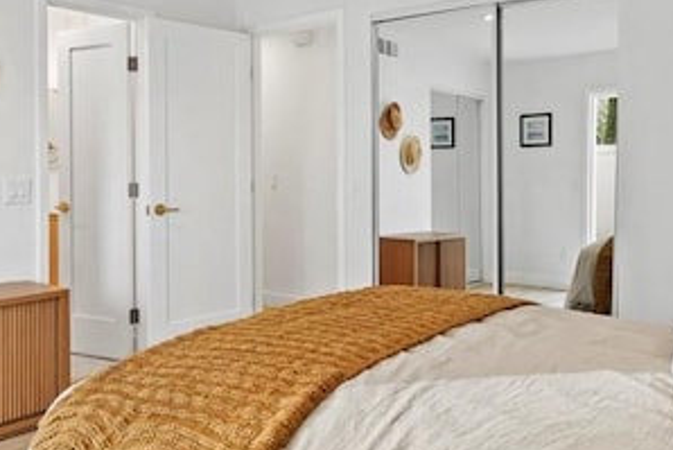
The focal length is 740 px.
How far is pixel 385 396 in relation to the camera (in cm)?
140

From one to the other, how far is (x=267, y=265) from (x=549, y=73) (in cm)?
331

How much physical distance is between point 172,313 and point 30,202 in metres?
1.10

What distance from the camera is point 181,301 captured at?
14.9 feet

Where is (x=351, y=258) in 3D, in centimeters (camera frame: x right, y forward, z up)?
(9, 441, -20)

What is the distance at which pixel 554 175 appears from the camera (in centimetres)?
365

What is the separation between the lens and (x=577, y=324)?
2.02m

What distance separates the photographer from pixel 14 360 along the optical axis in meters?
3.36

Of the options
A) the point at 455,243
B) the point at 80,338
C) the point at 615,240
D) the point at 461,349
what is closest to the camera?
the point at 461,349

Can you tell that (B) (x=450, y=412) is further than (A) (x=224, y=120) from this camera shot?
No

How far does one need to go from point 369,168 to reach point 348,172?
0.15m

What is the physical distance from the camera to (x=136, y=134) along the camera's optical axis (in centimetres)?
442

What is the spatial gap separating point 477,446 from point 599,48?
2.78m

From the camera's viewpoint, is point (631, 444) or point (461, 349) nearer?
point (631, 444)

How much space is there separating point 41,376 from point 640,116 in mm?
2965

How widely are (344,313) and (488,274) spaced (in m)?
2.03

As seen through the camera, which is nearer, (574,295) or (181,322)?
(574,295)

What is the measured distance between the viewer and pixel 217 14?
15.6 feet

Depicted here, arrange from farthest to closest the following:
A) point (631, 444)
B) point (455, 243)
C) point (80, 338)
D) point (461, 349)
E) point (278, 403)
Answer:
point (80, 338) > point (455, 243) > point (461, 349) > point (278, 403) > point (631, 444)

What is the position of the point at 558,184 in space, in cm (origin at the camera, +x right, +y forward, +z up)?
(111, 364, 21)

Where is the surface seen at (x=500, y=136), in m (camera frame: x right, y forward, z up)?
(0.86, 3.82, 0.46)

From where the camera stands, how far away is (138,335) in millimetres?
4511

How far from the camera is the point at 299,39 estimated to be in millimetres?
5958
